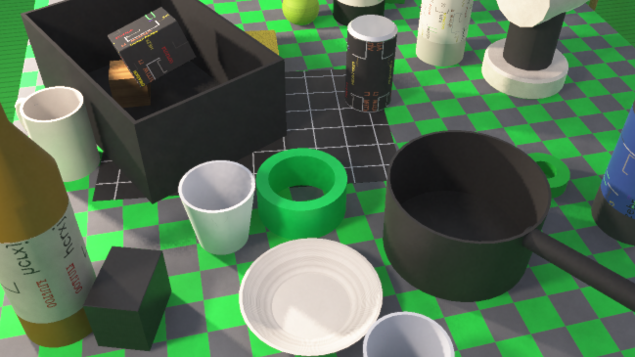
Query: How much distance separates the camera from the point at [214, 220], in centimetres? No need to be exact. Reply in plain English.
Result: Measured from the camera, the point at [214, 220] is 67 cm away.
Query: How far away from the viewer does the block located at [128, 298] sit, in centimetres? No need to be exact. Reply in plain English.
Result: In camera coordinates, the block located at [128, 298] has a depth of 60 cm.
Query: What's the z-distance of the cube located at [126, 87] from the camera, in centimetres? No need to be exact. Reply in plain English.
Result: In this image, the depth of the cube located at [126, 87] is roughly 89 cm.
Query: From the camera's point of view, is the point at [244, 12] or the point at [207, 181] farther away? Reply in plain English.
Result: Between the point at [207, 181] and the point at [244, 12], the one lying at greater depth is the point at [244, 12].
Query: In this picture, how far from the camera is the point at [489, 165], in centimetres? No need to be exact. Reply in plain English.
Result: The depth of the point at [489, 165] is 75 cm.
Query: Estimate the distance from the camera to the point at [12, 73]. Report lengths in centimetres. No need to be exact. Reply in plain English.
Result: In this image, the depth of the point at [12, 73] is roughly 222 cm.
